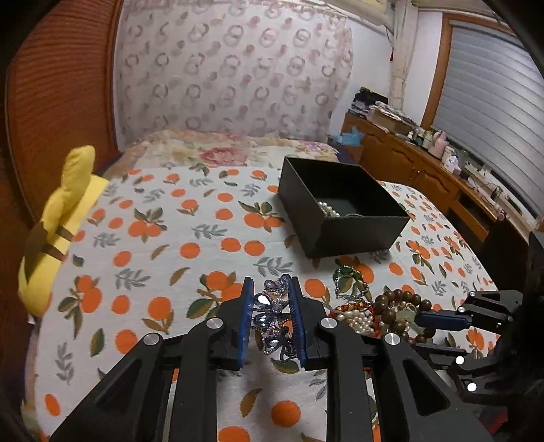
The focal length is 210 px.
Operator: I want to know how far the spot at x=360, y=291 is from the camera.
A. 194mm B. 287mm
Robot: A
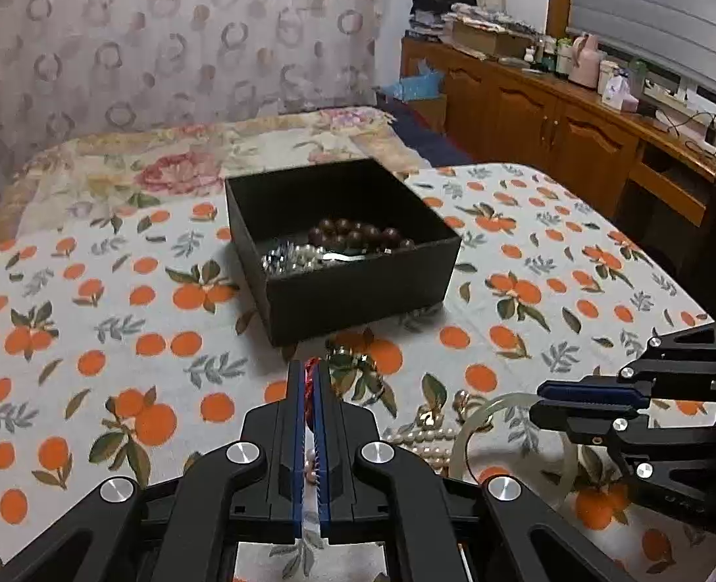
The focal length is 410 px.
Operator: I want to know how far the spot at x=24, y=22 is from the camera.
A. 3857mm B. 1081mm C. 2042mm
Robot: B
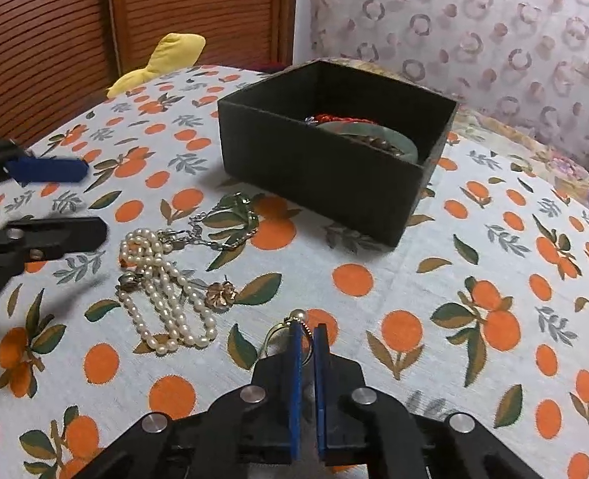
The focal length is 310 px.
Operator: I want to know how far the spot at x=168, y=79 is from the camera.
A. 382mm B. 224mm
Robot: A
